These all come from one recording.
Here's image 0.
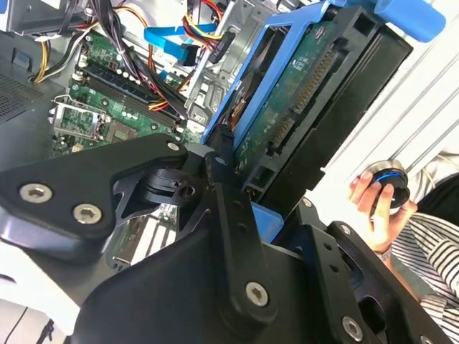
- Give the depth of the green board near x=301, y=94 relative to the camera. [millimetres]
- 100 millimeters
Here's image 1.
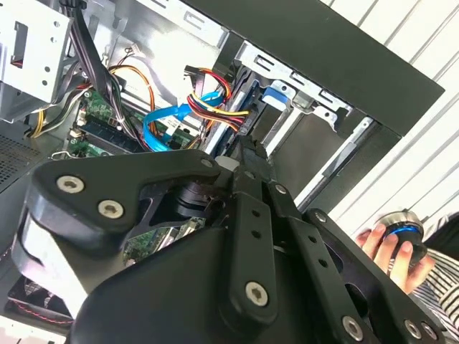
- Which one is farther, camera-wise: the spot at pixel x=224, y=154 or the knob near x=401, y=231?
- The knob near x=401, y=231
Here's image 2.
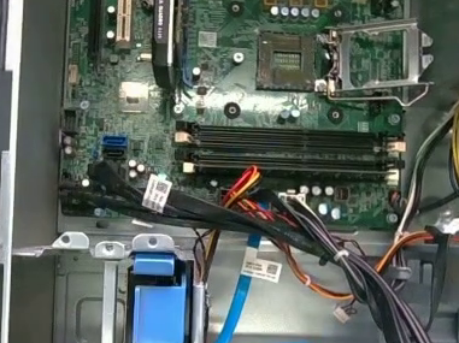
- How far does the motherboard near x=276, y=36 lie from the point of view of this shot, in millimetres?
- 361 millimeters
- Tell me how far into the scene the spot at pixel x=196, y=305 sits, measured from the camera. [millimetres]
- 206 millimeters
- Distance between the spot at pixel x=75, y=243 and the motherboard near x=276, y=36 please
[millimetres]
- 232 millimeters
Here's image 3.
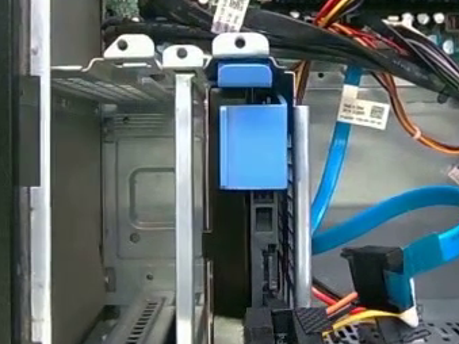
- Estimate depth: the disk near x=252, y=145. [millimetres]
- 164 millimeters
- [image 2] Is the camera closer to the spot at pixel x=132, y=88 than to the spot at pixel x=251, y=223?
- No
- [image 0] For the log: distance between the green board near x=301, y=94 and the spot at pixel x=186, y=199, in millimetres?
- 57 millimeters
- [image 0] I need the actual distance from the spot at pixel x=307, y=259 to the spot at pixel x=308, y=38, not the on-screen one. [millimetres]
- 85 millimeters
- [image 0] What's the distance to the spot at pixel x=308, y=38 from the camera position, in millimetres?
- 114 millimeters
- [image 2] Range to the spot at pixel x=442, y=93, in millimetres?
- 345 millimeters
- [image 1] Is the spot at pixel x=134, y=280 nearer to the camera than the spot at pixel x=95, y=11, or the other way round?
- The spot at pixel x=134, y=280
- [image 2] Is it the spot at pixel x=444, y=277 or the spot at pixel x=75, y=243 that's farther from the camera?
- The spot at pixel x=444, y=277
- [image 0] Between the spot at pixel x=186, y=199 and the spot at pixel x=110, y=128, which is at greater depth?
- The spot at pixel x=110, y=128
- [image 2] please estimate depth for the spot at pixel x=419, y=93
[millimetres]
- 341 millimeters
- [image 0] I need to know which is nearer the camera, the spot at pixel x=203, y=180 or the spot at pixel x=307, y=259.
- The spot at pixel x=307, y=259
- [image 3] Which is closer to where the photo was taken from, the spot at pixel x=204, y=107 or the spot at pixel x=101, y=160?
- The spot at pixel x=204, y=107
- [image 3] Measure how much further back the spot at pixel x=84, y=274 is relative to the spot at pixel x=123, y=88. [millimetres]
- 37 millimeters
